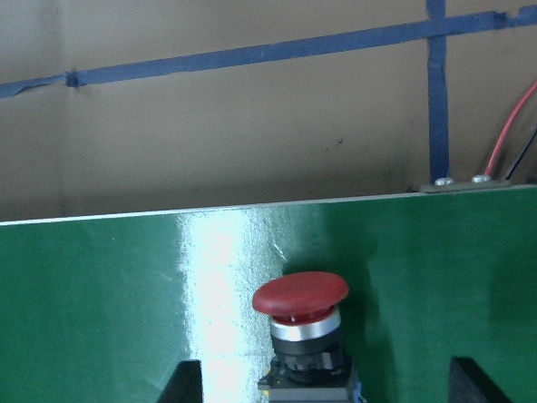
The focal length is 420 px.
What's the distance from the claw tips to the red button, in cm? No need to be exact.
The fingertips are 3 cm from the red button.
